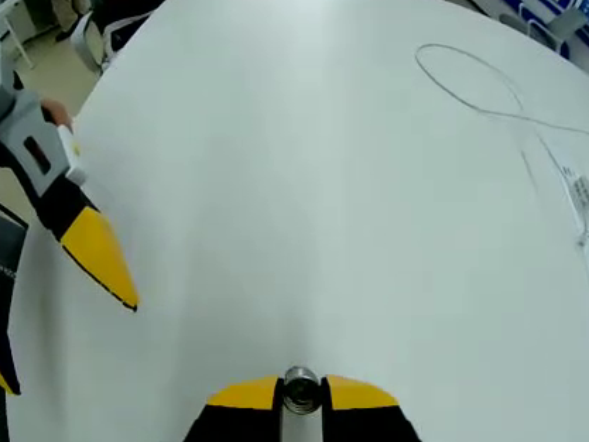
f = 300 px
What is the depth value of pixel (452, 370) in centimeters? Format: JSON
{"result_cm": 16}
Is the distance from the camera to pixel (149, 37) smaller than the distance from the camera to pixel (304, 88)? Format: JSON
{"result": false}
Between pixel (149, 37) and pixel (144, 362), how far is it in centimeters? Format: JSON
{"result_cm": 39}
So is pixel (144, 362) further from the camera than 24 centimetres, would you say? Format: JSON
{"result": false}
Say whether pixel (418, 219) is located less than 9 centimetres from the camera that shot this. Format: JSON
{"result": false}
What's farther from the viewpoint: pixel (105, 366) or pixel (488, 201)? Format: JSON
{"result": "pixel (488, 201)"}
